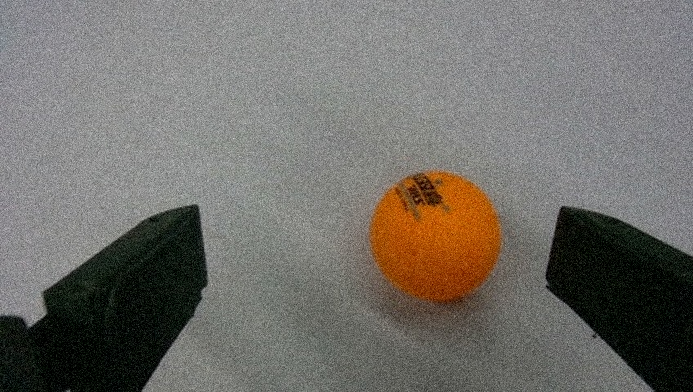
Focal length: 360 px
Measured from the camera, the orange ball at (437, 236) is 95 mm away.
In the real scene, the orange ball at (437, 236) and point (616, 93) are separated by 134 mm, point to point.
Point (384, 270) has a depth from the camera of 108 mm.
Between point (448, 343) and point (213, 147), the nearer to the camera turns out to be point (448, 343).
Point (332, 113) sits 157 mm from the camera.
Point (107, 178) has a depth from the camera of 145 mm.
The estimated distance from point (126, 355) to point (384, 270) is 69 mm.
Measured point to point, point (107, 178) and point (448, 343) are 147 mm apart.
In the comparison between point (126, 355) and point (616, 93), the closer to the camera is point (126, 355).
